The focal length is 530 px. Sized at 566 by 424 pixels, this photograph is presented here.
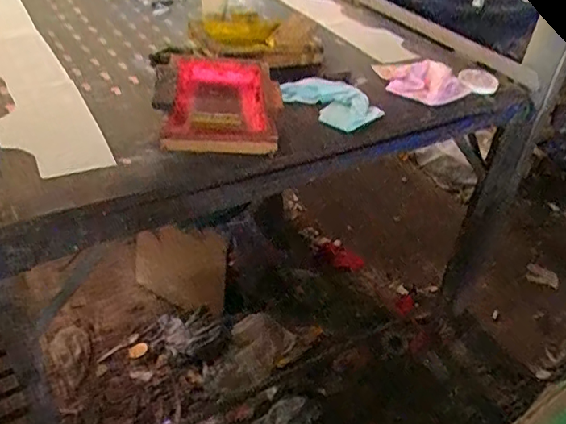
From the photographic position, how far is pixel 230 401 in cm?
157.4

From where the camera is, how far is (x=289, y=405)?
1637 millimetres

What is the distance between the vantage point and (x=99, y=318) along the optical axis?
1954 millimetres

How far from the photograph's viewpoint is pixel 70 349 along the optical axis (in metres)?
1.861

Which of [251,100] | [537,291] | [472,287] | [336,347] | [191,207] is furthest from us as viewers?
[537,291]

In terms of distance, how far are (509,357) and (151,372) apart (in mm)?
1286

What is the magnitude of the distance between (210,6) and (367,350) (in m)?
1.246

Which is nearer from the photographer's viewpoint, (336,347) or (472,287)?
(336,347)

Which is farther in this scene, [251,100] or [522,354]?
[522,354]

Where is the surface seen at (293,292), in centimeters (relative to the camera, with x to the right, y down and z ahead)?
(4.0, 29.2, 191.5)

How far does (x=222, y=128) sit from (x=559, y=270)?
202.1 centimetres

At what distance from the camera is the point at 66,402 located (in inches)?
62.41

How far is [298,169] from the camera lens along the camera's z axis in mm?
1070

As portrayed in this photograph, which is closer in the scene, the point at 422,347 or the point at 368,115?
the point at 368,115

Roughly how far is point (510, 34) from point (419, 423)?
186.5cm

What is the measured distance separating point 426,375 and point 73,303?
4.326ft

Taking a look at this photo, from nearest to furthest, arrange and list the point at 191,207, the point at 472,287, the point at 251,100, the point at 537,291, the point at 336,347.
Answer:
1. the point at 191,207
2. the point at 251,100
3. the point at 336,347
4. the point at 472,287
5. the point at 537,291

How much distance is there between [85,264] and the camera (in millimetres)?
895

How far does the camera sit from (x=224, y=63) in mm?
1168

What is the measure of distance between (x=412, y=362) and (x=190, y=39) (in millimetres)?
1303

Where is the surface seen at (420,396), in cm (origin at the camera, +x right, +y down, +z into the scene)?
(47.7, 64.1, 182.1)

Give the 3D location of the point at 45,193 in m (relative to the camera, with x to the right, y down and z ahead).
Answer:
(-0.396, -0.032, 0.876)

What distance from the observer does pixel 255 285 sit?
6.286ft
